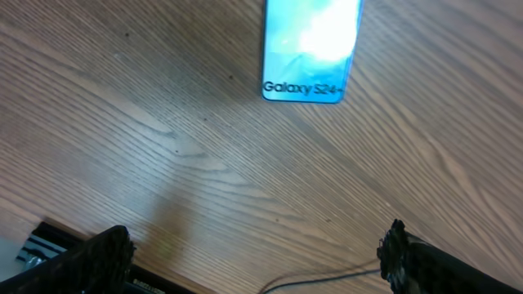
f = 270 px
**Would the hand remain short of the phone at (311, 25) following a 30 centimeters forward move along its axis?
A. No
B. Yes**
A

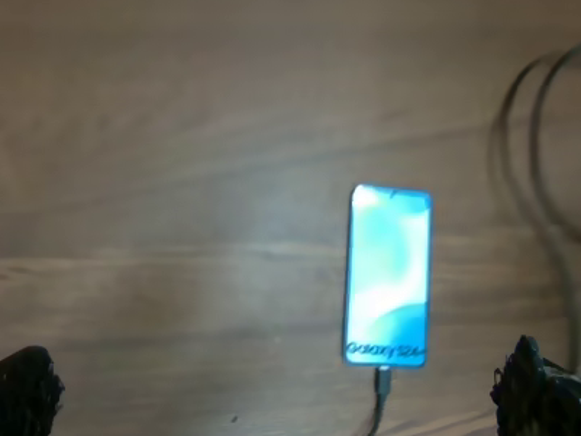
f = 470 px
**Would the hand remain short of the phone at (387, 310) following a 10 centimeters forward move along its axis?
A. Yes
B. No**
A

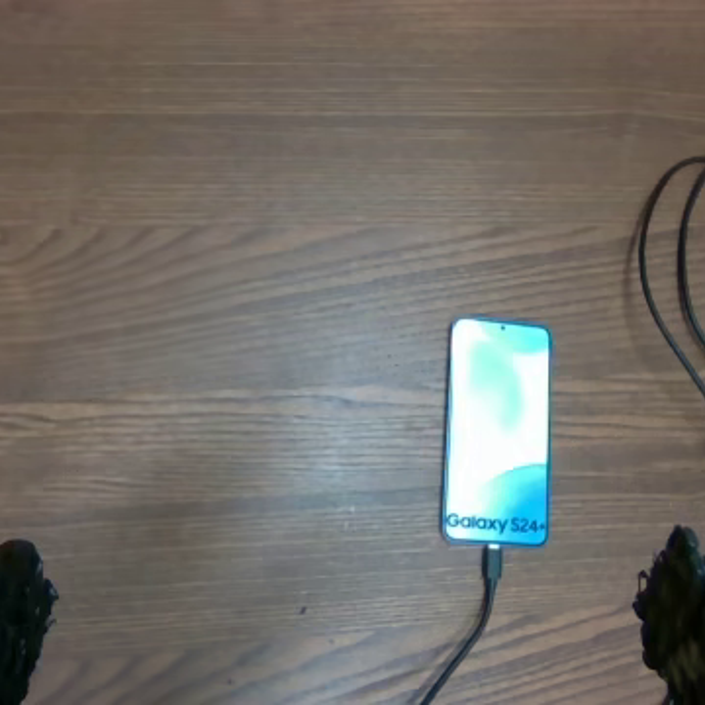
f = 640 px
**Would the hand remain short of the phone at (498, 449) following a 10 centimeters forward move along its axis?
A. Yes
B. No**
A

